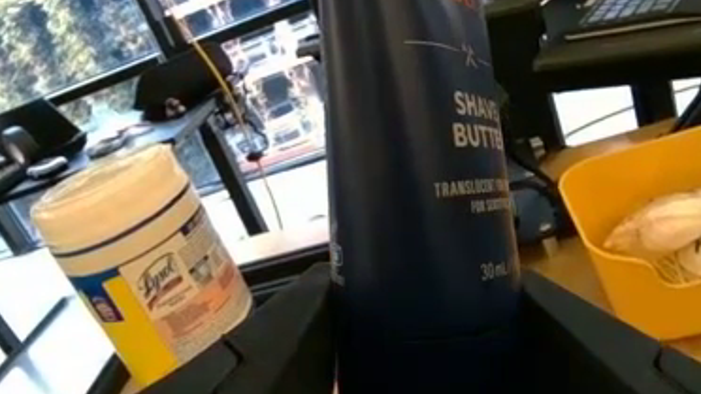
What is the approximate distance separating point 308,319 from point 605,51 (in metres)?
0.73

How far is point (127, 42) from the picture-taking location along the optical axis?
3.37 metres

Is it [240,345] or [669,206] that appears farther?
[669,206]

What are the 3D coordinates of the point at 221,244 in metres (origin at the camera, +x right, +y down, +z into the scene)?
(-0.099, 0.036, 0.475)

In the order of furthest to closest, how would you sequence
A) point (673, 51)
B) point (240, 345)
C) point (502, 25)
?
point (502, 25), point (673, 51), point (240, 345)

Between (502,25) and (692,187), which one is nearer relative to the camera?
(692,187)

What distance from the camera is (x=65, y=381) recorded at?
236.2cm

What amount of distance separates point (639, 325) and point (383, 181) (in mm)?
361

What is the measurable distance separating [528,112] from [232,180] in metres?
1.82

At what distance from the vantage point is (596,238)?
1.504 feet

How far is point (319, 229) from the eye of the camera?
69.7 cm

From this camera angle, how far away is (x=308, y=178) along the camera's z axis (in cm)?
305.5

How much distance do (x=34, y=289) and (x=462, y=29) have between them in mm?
3678

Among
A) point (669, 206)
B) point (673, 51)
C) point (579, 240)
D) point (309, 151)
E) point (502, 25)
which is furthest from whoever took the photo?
point (309, 151)

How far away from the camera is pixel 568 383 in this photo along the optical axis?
0.08 m

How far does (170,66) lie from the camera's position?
88.20 inches

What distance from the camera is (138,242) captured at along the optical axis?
41.5 centimetres

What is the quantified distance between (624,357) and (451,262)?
0.085ft

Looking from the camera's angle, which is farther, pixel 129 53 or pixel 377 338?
pixel 129 53

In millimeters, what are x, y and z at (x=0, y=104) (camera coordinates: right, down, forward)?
(-2066, -547, 3618)

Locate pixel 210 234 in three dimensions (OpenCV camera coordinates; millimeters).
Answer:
(-105, 28, 461)

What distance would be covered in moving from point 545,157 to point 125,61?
3.21m

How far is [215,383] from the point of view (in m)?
0.06
